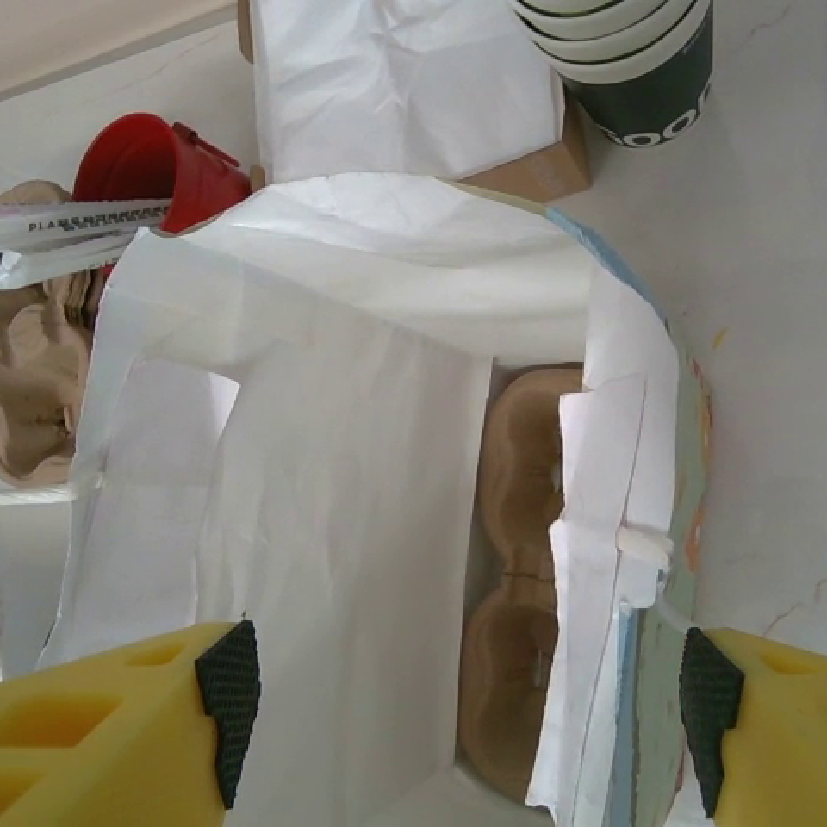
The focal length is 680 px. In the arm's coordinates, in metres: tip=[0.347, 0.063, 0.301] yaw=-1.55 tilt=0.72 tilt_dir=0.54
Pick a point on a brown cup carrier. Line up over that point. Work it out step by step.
Brown cup carrier: pixel (510, 633)
Going straight down, the gripper lands at: (572, 606)
Gap right in the image ≈ -0.086 m
Gap up in the image ≈ -0.043 m
Image right, in the arm's axes = (cos(yaw), sin(yaw)) = (cos(-1.55), sin(-1.55)) = (0.021, -1.000)
Image up, in the arm's axes = (-sin(yaw), cos(yaw)) = (1.000, 0.021)
Move = gap right × image right + gap up × image up = -0.086 × (0.021, -1.000) + (-0.043) × (1.000, 0.021) = (-0.045, 0.085) m
Target = tip + move = (0.347, 0.063) + (-0.045, 0.085) = (0.302, 0.148) m
Distance to move = √((-0.045)² + 0.085²) = 0.096 m
Lined up before the move (within 0.02 m)? 0.096 ≥ 0.02, so no
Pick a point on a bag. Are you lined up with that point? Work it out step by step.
Bag: pixel (297, 354)
Going straight down, the gripper lands at: (572, 606)
Gap right in the image ≈ -0.109 m
Gap up in the image ≈ 0.074 m
Image right, in the arm's axes = (cos(yaw), sin(yaw)) = (cos(-1.55), sin(-1.55)) = (0.021, -1.000)
Image up, in the arm's axes = (-sin(yaw), cos(yaw)) = (1.000, 0.021)
Move = gap right × image right + gap up × image up = -0.109 × (0.021, -1.000) + 0.074 × (1.000, 0.021) = (0.072, 0.111) m
Target = tip + move = (0.347, 0.063) + (0.072, 0.111) = (0.419, 0.174) m
Distance to move = √(0.072² + 0.111²) = 0.132 m
Lined up (within 0.02 m)? 0.132 ≥ 0.02, so no
